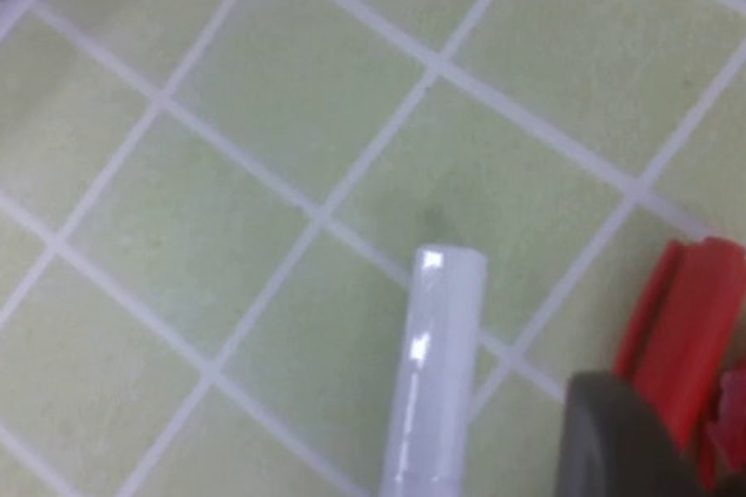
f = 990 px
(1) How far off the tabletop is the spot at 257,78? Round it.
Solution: 0 inches
